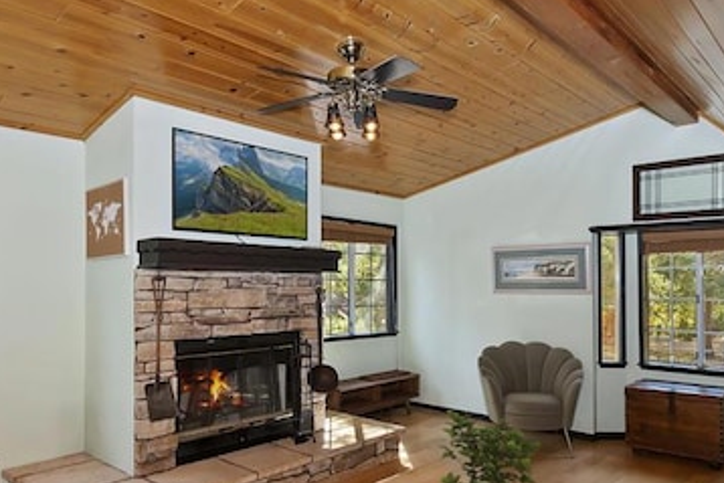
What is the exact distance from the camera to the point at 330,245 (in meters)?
6.34

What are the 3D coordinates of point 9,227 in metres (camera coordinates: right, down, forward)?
(-2.35, -0.08, 4.06)

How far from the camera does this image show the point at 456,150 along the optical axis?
18.8 feet

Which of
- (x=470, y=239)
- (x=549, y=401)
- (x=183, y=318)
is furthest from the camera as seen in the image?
(x=470, y=239)

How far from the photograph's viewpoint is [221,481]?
3.68m

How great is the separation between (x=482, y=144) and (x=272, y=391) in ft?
9.83

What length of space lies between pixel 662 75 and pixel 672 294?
209 cm

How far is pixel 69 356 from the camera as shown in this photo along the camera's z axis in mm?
4278

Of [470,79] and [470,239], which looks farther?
[470,239]

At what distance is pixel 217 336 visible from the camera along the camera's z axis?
165 inches

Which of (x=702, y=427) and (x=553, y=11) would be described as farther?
(x=702, y=427)

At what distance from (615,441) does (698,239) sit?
1969 millimetres

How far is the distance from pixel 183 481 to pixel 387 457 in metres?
1.71

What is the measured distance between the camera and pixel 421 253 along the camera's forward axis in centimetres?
690

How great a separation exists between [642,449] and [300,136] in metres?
3.88

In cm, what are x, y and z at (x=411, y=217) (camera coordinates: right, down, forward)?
(59, -27, 702)

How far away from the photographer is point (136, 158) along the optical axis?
3867mm

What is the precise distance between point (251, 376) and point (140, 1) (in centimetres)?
271

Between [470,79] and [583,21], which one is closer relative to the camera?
[583,21]

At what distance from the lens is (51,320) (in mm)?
4210

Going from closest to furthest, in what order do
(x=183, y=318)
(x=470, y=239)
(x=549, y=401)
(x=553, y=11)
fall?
1. (x=553, y=11)
2. (x=183, y=318)
3. (x=549, y=401)
4. (x=470, y=239)

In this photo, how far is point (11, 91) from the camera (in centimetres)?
366

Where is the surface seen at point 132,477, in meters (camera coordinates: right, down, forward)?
(-1.46, 1.52, 3.74)
